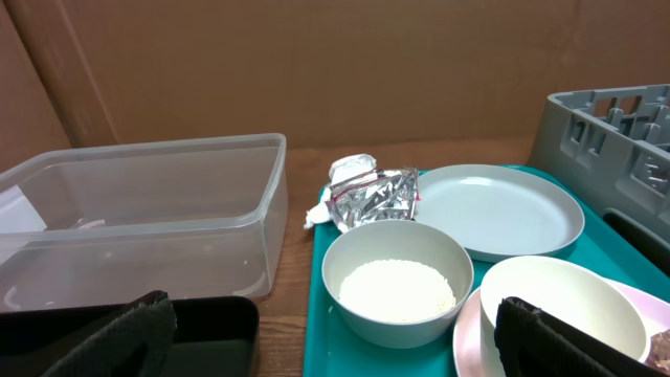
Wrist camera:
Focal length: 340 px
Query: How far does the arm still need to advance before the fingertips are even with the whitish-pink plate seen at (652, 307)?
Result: 11.9 cm
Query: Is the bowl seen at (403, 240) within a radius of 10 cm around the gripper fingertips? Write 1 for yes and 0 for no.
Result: 0
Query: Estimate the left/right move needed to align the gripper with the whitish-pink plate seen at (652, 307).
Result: right 23.9 cm
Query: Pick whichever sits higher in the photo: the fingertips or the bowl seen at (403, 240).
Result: the bowl seen at (403, 240)
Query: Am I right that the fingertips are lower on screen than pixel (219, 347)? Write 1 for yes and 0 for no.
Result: 0
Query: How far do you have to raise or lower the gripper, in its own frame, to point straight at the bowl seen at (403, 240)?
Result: down 11.4 cm
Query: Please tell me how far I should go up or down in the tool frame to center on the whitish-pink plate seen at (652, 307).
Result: down 11.9 cm
